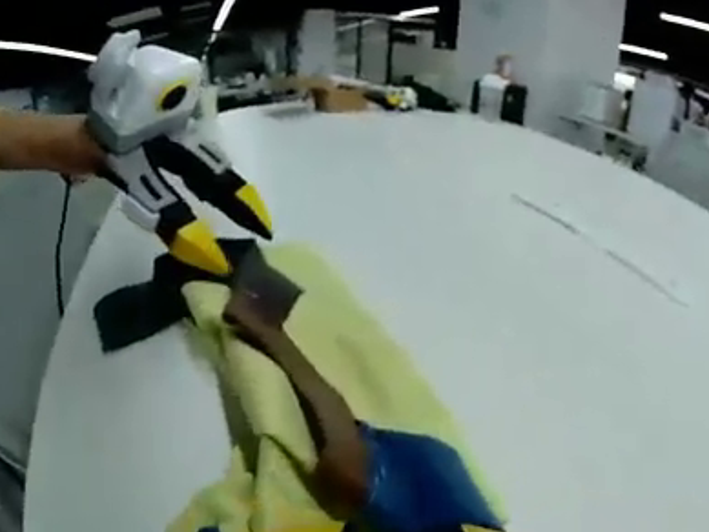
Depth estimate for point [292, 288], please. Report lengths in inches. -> 9.7
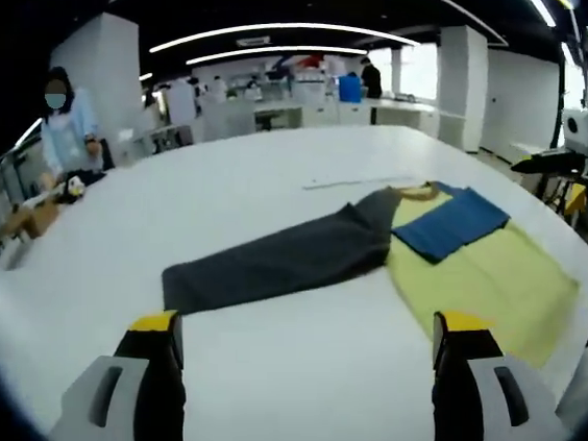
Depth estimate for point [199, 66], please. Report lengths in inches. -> 186.8
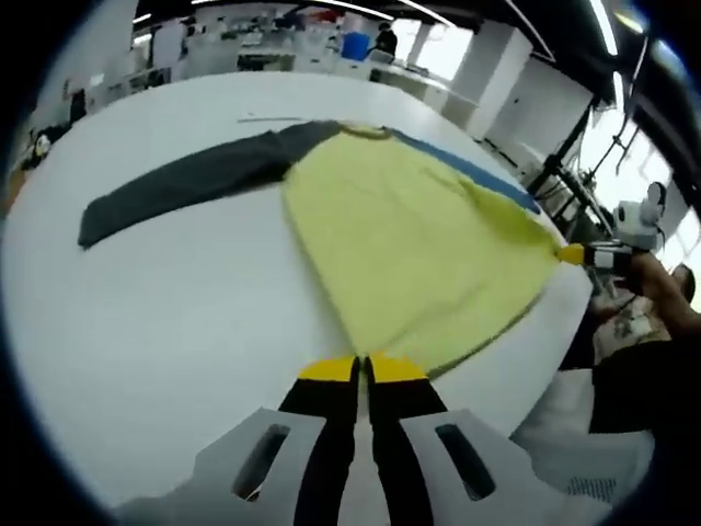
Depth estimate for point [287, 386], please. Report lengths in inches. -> 5.3
